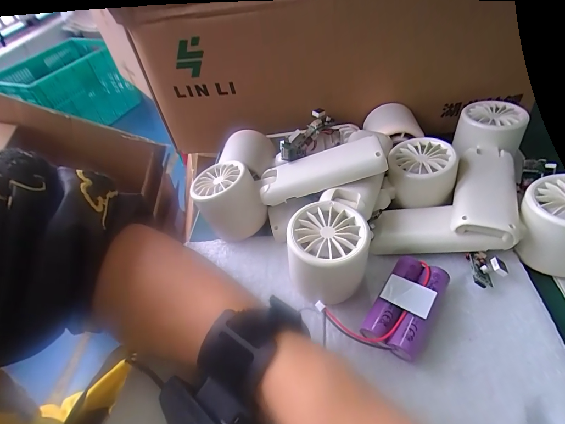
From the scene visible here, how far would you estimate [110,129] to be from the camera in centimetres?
71.9

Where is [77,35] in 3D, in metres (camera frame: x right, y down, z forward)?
(-1.385, -1.191, 2.146)

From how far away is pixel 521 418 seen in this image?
0.17 metres

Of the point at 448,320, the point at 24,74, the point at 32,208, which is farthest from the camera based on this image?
the point at 24,74

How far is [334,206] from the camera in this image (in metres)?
0.23

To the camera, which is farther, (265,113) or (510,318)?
(265,113)

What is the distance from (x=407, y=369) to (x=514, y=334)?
74 mm

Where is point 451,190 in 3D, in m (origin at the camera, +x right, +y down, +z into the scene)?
(0.142, -0.018, 0.267)

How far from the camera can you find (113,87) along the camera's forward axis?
207.9 centimetres

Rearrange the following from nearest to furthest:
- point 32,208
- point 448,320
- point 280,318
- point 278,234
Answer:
point 280,318
point 32,208
point 448,320
point 278,234

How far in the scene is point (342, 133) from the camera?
0.34 metres

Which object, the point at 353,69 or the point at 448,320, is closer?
the point at 448,320

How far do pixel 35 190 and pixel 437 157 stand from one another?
292 millimetres

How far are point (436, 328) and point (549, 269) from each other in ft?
0.34

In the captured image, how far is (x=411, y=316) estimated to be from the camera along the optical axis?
204mm

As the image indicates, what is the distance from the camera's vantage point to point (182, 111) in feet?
1.23

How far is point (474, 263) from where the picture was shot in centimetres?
23.6

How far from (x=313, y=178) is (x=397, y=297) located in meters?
0.11

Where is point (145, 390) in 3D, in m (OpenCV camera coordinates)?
(-0.088, 0.114, 0.204)

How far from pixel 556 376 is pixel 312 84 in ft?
1.04

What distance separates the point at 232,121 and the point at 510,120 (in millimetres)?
290

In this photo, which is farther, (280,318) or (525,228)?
(525,228)

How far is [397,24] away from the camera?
1.260 ft
